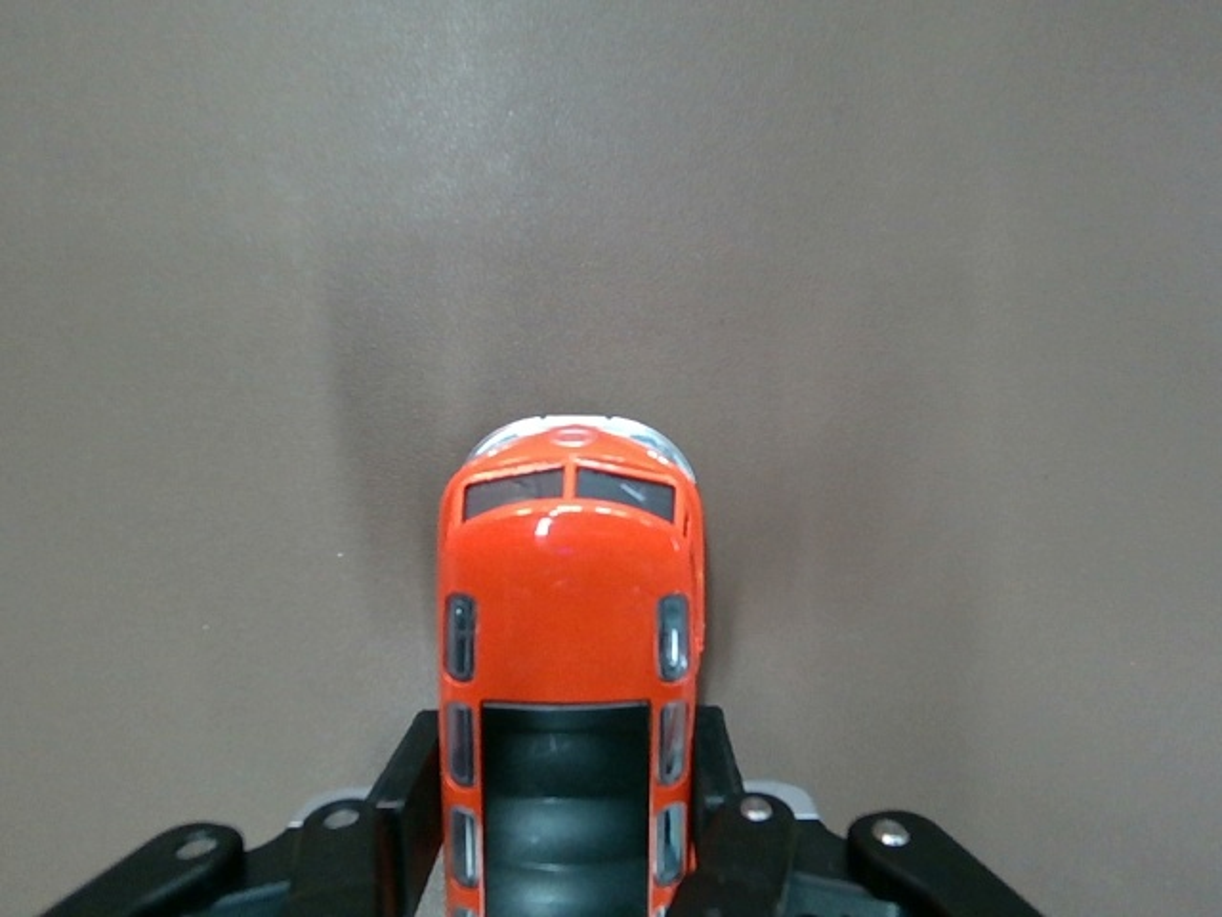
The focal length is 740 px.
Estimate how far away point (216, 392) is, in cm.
16.2
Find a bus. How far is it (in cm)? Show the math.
Position in the image: (569, 533)
Edge pixels: (440, 665), (697, 665)
Size in pixels = 697 - 440 = 257 px
Actual size ~ 4.2 cm
Depth = focal length * actual size / size in pixels = 740 * 4.2 / 257 = 12.1 cm
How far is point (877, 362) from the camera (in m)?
0.165
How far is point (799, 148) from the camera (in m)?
0.160
